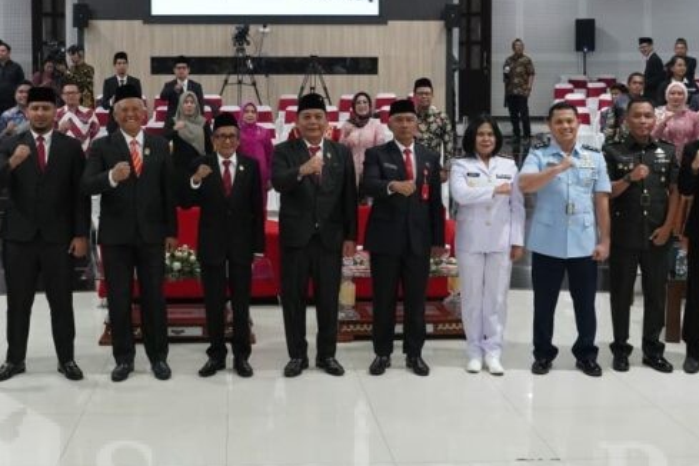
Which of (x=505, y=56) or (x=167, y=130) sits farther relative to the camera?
(x=505, y=56)

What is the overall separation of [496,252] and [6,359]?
281 cm

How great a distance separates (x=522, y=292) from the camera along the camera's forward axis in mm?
8341

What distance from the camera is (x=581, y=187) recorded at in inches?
228

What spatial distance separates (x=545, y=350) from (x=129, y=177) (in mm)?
2492

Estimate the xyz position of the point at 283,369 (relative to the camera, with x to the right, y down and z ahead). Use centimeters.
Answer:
(-38, 76, 584)

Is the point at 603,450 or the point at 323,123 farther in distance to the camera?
the point at 323,123

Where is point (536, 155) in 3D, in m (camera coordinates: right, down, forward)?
(1.04, -0.44, 5.85)

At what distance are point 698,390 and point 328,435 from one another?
2.08 metres

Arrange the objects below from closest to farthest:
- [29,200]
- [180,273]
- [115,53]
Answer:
[29,200] < [180,273] < [115,53]

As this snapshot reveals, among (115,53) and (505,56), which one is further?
(505,56)

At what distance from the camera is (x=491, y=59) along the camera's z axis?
17517mm

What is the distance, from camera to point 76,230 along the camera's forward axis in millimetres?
5581

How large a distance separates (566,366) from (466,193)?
3.82ft

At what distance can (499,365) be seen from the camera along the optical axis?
19.2ft

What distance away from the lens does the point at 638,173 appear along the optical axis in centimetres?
582

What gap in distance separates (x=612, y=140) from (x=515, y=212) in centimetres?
77

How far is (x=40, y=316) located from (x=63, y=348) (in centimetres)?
151

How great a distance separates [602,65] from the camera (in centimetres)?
1767

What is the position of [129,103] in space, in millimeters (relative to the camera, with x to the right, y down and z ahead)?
(-1187, -695, 5429)

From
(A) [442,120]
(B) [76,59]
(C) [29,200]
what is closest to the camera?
(C) [29,200]

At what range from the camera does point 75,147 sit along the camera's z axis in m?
5.55

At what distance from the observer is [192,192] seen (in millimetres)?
5681
